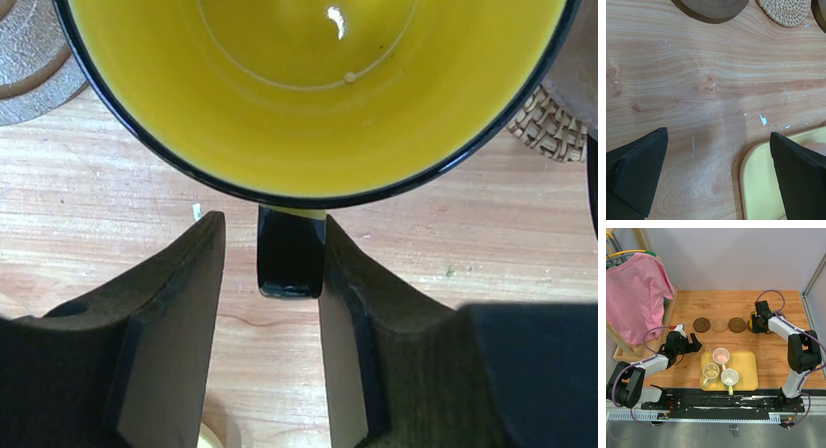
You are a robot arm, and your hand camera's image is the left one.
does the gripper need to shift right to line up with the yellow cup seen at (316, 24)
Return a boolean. true
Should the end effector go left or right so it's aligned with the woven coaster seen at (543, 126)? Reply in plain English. Aligning the TCP with the woven coaster seen at (543, 126) requires a shift to the right.
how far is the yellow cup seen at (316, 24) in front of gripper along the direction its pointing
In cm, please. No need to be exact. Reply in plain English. For the fingertips to be even with the yellow cup seen at (316, 24), the arm must advance 6 cm.
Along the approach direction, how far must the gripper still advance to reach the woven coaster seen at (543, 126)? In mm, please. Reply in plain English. Along the gripper's pointing direction, the woven coaster seen at (543, 126) lies ahead of the fingertips by 42 mm.
